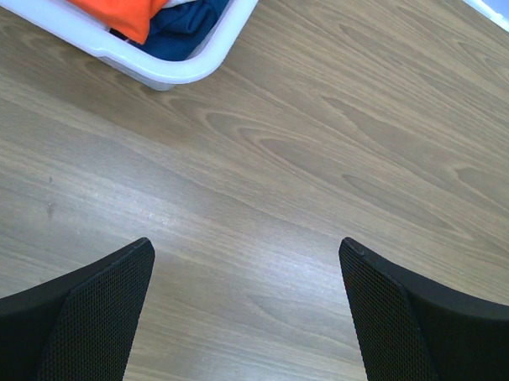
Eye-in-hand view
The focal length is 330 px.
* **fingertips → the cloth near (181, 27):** 19.7 centimeters.
